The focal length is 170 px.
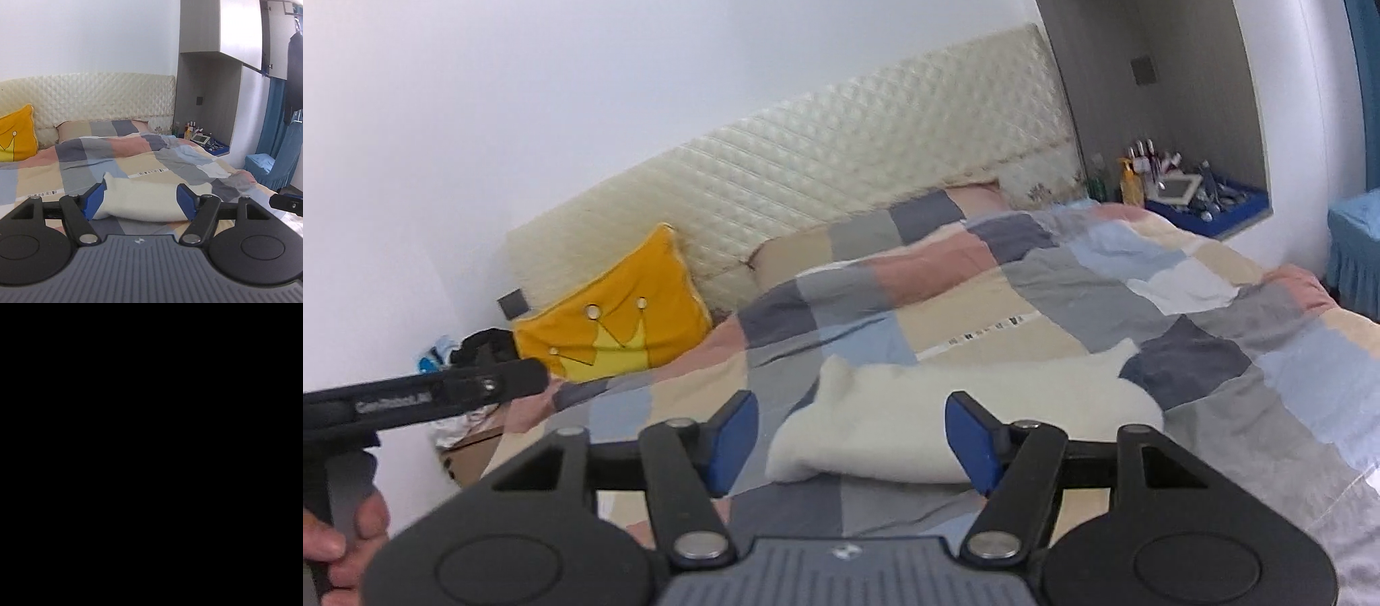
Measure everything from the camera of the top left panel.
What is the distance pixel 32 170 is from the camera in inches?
31.62

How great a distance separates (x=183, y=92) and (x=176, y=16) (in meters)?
0.82

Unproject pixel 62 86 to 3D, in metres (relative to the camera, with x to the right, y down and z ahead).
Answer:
(-0.652, -0.477, 1.110)

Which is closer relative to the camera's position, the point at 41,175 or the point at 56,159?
the point at 41,175

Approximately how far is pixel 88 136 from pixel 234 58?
1298mm

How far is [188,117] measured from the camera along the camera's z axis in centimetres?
178.8

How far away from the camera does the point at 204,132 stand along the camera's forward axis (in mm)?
1824

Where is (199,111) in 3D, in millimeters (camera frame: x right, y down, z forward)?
(532, -436, 1845)

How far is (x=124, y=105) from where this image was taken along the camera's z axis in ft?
4.51

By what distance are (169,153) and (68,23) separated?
50.47 inches

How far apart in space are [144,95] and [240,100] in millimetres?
901

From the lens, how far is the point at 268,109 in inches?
70.99

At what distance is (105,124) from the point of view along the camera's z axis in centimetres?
127.6

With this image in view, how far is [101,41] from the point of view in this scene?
1181 mm

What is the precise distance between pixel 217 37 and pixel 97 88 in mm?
1016

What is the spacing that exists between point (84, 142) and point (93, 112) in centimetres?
36.1

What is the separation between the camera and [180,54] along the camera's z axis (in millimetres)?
1471

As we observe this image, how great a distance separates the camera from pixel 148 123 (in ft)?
4.98

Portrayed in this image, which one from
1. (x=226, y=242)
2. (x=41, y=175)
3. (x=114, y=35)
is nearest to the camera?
(x=226, y=242)

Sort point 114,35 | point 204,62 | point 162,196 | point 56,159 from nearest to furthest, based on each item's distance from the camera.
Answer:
point 162,196, point 56,159, point 114,35, point 204,62

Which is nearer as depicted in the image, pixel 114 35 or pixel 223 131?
pixel 114 35

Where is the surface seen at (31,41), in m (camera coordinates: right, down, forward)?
(-0.909, -0.842, 0.895)

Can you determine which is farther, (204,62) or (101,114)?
(204,62)
